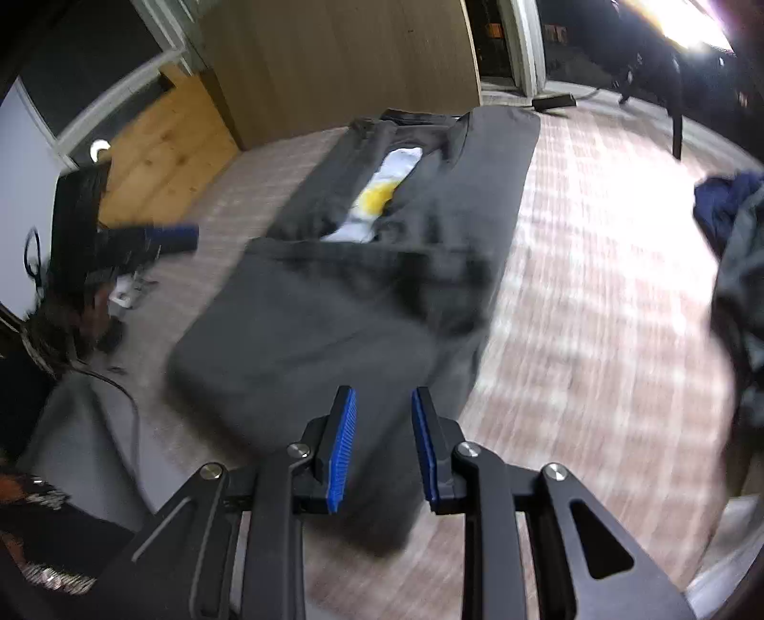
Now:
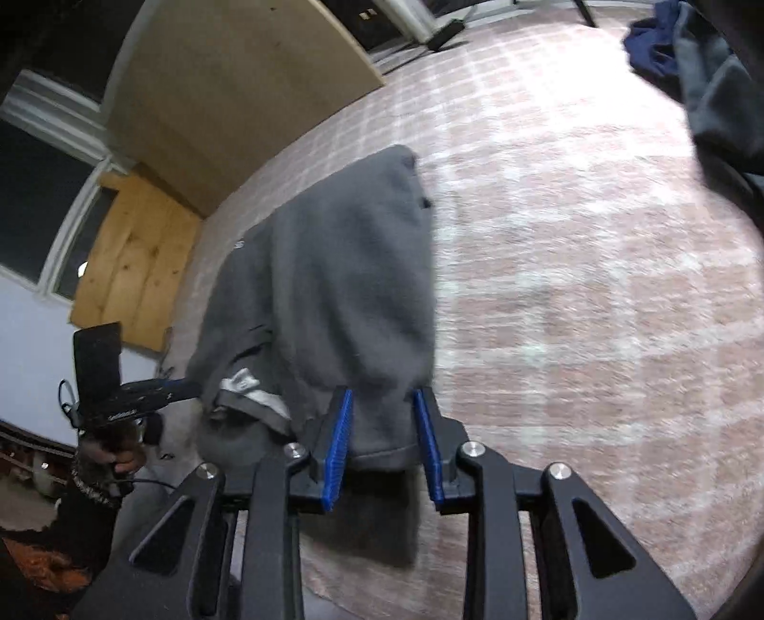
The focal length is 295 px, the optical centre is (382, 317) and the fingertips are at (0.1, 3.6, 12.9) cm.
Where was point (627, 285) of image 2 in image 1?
[632, 375]
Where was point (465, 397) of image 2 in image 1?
[495, 419]
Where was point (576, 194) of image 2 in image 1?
[619, 295]
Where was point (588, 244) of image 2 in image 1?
[615, 336]
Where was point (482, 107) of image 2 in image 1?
[568, 187]
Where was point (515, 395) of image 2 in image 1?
[535, 426]
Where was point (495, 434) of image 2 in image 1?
[510, 453]
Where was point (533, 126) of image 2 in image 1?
[604, 225]
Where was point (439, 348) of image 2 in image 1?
[483, 371]
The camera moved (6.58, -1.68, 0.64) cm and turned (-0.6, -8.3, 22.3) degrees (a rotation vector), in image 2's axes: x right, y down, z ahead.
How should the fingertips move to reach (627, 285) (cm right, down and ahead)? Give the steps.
Same point in image 1: (632, 375)
Lens distortion: too large to triangulate
Depth by eye ≈ 10.9 cm
Right of the camera ≈ 12.2 cm
Down from the camera ≈ -1.6 cm
Offset = (right, down, depth) - fingertips = (12.2, -1.6, 10.9) - (0.1, 3.6, 12.9) = (12.1, -5.2, -2.0) cm
Between the fingers? no
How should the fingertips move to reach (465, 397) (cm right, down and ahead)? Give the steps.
Same point in image 1: (495, 419)
Lens distortion: too large to triangulate
Depth by eye ≈ 14.5 cm
Right of the camera ≈ 4.3 cm
Down from the camera ≈ 4.2 cm
Offset = (right, down, depth) - fingertips = (4.3, 4.2, 14.5) - (0.1, 3.6, 12.9) = (4.2, 0.6, 1.6) cm
Between the fingers? maybe
